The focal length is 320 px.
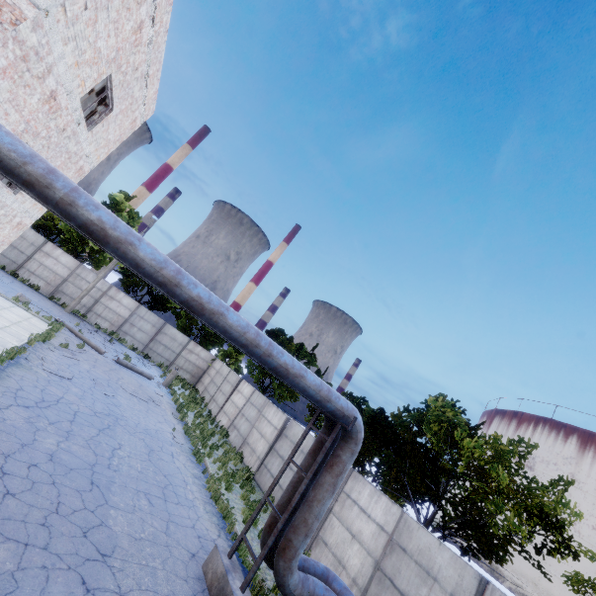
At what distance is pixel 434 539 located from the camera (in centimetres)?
958

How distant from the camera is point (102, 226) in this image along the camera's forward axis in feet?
17.6

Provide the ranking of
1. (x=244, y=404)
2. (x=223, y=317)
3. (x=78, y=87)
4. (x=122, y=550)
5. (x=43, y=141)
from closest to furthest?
(x=223, y=317), (x=122, y=550), (x=78, y=87), (x=43, y=141), (x=244, y=404)

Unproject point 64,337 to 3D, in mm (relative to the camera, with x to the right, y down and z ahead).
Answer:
(-13544, 2311, 18638)

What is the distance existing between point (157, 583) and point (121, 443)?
5.82 m

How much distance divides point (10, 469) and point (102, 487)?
2.19 m

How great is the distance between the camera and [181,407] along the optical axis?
1992 centimetres

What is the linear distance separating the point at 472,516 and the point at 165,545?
40.6 feet

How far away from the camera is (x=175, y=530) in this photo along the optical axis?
8673mm

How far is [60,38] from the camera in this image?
25.0 feet

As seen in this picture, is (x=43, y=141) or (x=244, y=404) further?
(x=244, y=404)

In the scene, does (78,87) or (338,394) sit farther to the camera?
(78,87)

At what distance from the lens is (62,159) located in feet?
41.0

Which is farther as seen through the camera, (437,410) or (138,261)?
(437,410)

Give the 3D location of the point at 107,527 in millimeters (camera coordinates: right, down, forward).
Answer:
(-4295, 5171, 7171)

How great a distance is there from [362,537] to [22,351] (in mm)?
14721

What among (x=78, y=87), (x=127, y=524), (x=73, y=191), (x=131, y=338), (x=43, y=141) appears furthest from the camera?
(x=131, y=338)

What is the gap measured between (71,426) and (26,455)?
105 inches

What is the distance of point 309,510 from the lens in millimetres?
7721

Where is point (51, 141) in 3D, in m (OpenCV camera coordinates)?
(-8.25, -5.23, 10.83)

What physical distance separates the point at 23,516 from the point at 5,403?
4395mm

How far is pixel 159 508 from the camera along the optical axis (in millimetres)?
9142

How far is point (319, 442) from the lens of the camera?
888 centimetres
